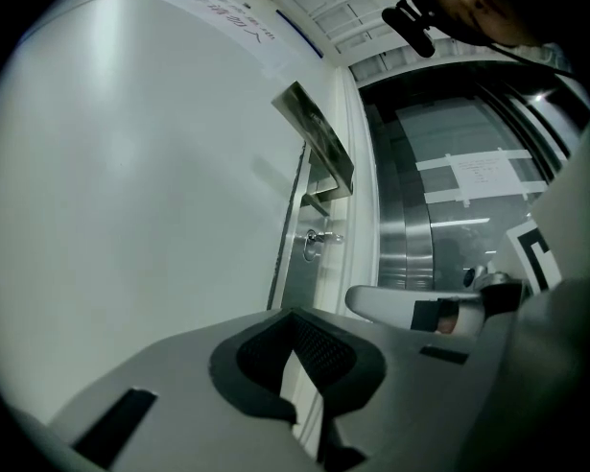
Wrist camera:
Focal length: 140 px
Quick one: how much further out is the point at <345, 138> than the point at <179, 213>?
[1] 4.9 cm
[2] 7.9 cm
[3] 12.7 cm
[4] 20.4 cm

[4]

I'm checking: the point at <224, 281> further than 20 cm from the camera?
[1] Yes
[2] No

[2]

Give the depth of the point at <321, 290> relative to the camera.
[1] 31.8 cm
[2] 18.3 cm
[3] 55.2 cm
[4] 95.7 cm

[2]

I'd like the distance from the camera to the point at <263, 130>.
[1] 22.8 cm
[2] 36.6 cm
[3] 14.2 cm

[3]

